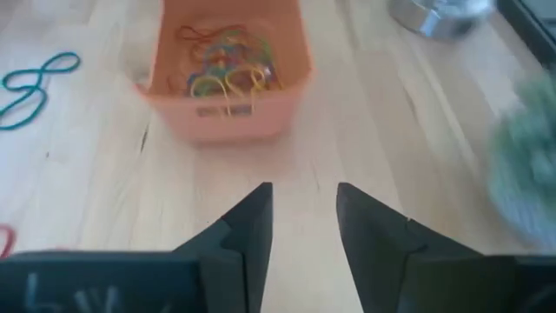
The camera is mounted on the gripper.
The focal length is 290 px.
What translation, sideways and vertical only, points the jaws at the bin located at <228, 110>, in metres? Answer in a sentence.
The move is 0.050 meters to the left and 0.012 meters up.
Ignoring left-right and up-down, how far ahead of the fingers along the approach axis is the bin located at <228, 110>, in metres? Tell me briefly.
Around 0.124 meters forward.
